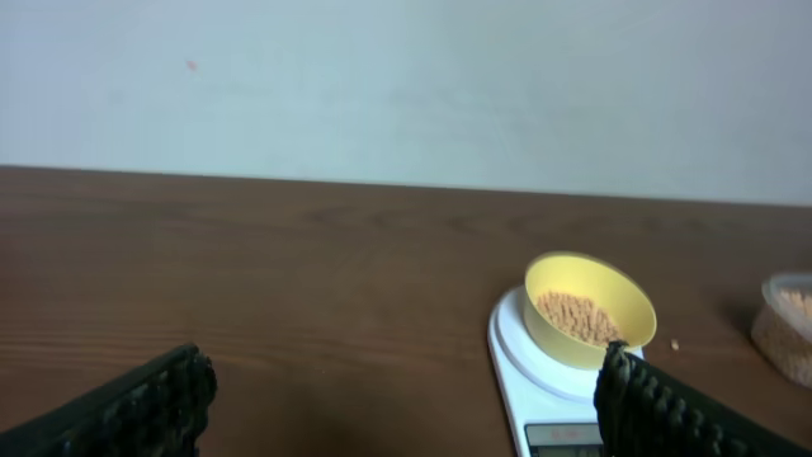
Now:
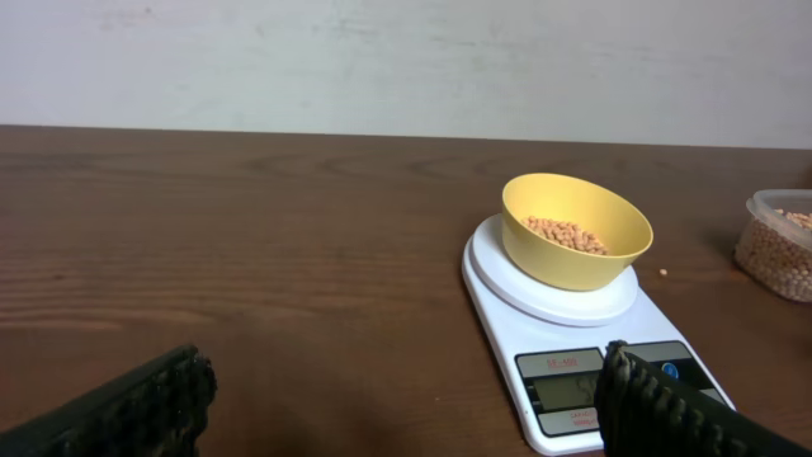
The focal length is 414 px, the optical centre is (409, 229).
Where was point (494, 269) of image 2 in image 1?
[513, 341]
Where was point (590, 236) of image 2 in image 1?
[604, 315]
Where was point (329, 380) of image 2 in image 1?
[371, 430]
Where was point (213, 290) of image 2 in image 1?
[281, 340]
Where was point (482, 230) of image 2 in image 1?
[508, 301]
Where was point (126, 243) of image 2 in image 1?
[212, 292]
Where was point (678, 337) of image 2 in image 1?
hidden
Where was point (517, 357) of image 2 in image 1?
[526, 426]
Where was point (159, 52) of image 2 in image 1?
[240, 115]
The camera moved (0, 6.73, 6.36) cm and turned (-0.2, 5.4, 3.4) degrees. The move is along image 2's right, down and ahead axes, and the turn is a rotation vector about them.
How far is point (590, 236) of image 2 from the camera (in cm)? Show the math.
Same point in image 1: (604, 315)
Lens distortion: small
Corrected for the turn = (604, 315) rotated by (0.2, -5.4, -3.4) degrees = (563, 300)
Shift in y = 300 − 236 = 64 px
Pixels from centre = 300 − 229 = 71 px
Depth = (focal length × move down − pixels from centre × move ahead) ÷ shift = (414 × 6.73 − 71 × 6.36) ÷ 64 = (2786.22 − 451.56) ÷ 64 = 2334.66 ÷ 64 = 36.5 cm
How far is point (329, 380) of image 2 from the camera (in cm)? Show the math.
Same point in image 1: (371, 430)
Lens distortion: small
Corrected for the turn = (371, 430) rotated by (0.2, -5.4, -3.4) degrees = (343, 434)
Shift in y = 434 − 380 = 54 px
Pixels from centre = 434 − 229 = 205 px
Depth = (focal length × move down − pixels from centre × move ahead) ÷ shift = (414 × 6.73 − 205 × 6.36) ÷ 54 = (2786.22 − 1303.8) ÷ 54 = 1482.42 ÷ 54 = 27.5 cm
